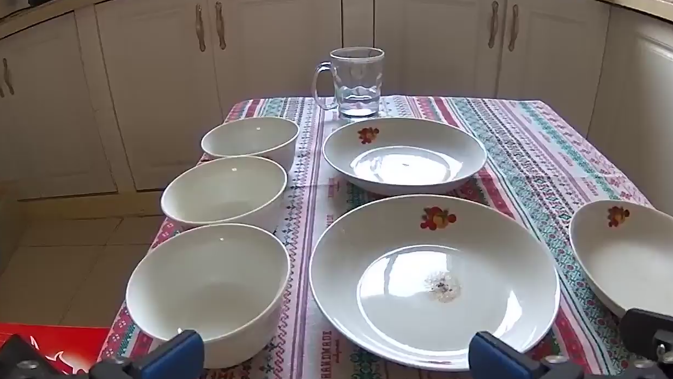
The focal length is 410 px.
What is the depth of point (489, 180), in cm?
43.6
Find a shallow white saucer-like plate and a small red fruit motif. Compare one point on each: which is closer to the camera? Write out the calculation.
Shallow white saucer-like plate: at (636, 254), depth ≈ 31.7 cm
Small red fruit motif: at (437, 217), depth ≈ 34.9 cm
Comparison: 31.7 < 34.9
Closer to the camera: shallow white saucer-like plate
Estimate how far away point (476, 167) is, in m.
0.406
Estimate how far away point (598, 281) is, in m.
0.295
